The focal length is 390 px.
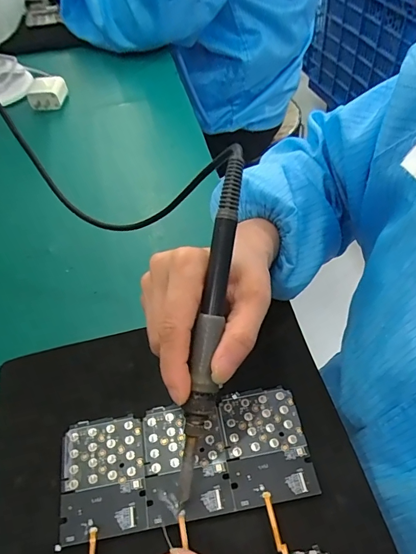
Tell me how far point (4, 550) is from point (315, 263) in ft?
0.986

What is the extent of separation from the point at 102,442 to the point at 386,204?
0.858ft

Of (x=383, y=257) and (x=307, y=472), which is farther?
(x=383, y=257)

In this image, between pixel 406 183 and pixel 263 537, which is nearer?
pixel 263 537

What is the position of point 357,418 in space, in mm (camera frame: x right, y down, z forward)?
(111, 106, 270)

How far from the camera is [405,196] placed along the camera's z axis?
269 millimetres

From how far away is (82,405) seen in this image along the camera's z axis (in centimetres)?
28.9

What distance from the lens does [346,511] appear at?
0.221m

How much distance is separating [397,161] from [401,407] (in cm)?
15.8

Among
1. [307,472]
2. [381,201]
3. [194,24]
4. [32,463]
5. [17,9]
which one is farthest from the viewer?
[194,24]

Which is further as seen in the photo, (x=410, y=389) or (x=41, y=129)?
(x=41, y=129)

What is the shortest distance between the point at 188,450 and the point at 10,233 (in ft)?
1.081

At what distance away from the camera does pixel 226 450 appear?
9.85 inches

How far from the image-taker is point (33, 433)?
0.278 metres

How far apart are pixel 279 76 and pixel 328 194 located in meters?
0.559

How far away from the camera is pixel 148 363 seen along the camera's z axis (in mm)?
304

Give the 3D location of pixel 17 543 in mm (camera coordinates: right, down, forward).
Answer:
(-120, 170, 224)

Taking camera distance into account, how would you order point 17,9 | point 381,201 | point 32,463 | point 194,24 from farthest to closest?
point 194,24 > point 17,9 > point 381,201 > point 32,463

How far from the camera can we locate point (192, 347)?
22.1 centimetres

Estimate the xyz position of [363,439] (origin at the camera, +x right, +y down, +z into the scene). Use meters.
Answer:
(0.115, 0.122, 0.267)

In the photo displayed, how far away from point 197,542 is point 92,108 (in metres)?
0.563

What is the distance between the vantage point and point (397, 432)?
23.7cm

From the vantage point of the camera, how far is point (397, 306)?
0.244 meters
